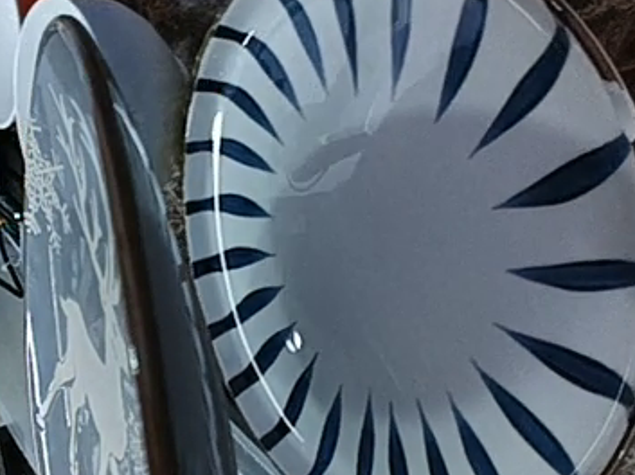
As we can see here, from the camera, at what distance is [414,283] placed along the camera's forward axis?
0.189 metres

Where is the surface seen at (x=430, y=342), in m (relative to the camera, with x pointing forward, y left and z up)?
(0.186, -0.035, -0.032)

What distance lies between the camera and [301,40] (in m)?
0.198

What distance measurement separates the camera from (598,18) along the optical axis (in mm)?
161

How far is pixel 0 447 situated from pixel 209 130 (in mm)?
758

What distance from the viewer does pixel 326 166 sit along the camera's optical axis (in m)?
0.206

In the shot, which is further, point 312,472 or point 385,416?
point 312,472

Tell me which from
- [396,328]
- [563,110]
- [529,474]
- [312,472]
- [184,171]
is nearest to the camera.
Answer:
[563,110]

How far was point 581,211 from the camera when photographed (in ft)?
0.449

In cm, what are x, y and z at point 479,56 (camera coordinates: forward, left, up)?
(15.0, -4.2, 4.6)

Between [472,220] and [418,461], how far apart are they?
80mm

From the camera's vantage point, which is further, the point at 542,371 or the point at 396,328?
the point at 396,328

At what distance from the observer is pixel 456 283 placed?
0.578 ft

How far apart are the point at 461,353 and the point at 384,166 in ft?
0.199

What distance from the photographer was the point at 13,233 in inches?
21.23

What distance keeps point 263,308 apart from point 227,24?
0.110 meters

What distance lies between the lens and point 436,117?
0.551ft

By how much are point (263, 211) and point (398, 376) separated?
8.2 cm

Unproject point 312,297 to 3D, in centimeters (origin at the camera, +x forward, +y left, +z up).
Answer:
(22.5, 0.2, -2.2)

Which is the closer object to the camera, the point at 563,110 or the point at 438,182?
the point at 563,110

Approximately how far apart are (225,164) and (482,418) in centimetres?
13.8

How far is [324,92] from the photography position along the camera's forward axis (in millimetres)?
198

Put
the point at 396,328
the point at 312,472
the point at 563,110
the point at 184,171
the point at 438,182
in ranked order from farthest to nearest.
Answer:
the point at 184,171
the point at 312,472
the point at 396,328
the point at 438,182
the point at 563,110
